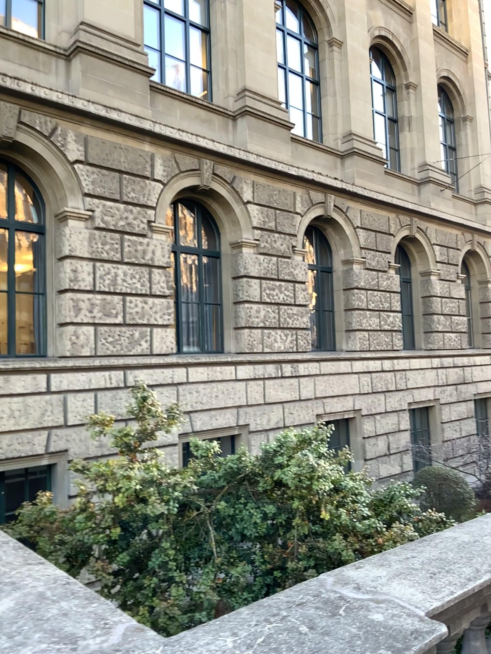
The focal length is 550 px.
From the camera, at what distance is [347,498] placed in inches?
114

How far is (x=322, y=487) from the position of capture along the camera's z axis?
2.79 m

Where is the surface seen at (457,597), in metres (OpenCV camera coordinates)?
(0.57, 0.75, 1.47)

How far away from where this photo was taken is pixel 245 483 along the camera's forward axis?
3111mm

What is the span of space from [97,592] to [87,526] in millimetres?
323

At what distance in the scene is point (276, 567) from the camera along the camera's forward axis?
2822 millimetres

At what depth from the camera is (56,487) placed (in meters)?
3.42

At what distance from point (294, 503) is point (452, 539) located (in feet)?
3.38

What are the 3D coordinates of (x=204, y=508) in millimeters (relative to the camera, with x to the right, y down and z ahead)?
(-210, 994, 2875)

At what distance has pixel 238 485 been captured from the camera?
10.1 feet

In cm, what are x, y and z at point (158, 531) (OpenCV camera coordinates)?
(-42, 104, 268)

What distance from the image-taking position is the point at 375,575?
5.09 feet

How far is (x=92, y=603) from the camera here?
1399 mm

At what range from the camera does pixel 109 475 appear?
8.50 ft
